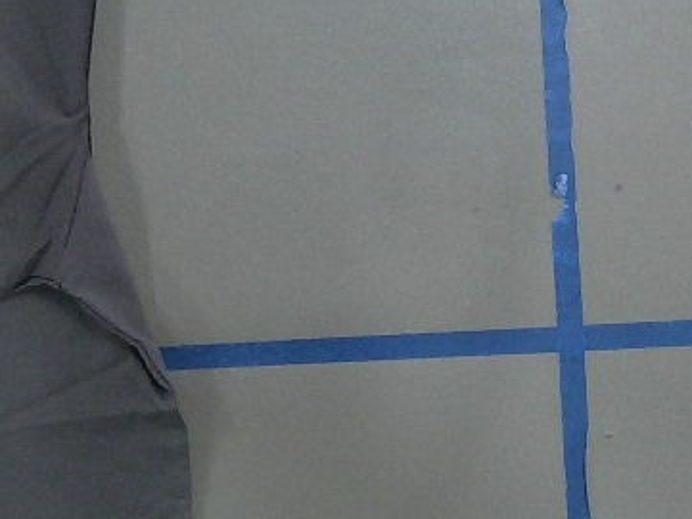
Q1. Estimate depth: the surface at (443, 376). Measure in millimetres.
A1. The estimated depth of the surface at (443, 376) from the camera is 346 millimetres.

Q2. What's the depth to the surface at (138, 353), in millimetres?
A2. The distance from the camera to the surface at (138, 353) is 351 millimetres.

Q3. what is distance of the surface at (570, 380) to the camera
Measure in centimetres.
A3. Looking through the camera, the surface at (570, 380) is about 34 centimetres away.

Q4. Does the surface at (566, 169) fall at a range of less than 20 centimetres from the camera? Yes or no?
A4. No

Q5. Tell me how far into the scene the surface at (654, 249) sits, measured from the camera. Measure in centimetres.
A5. From the lens, the surface at (654, 249) is about 34 centimetres away.

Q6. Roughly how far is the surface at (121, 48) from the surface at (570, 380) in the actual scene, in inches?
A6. The actual distance between the surface at (121, 48) and the surface at (570, 380) is close to 9 inches.

